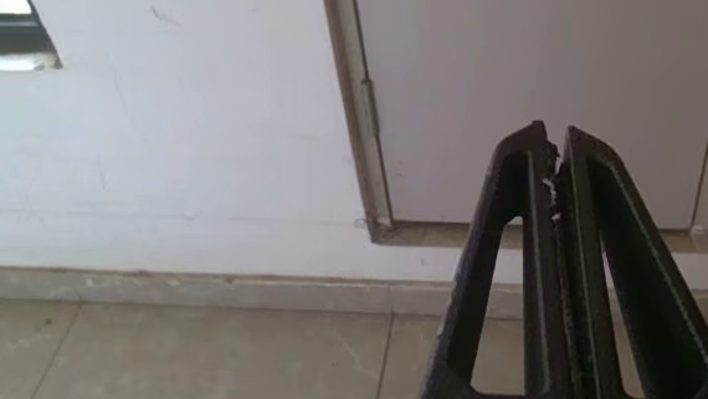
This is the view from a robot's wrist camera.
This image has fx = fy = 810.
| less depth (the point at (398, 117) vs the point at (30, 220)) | The point at (398, 117) |
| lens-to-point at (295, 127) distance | 1.2 m |
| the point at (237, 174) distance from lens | 1.3 m |
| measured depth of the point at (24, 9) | 1.3 m |
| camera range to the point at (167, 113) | 1.3 m |
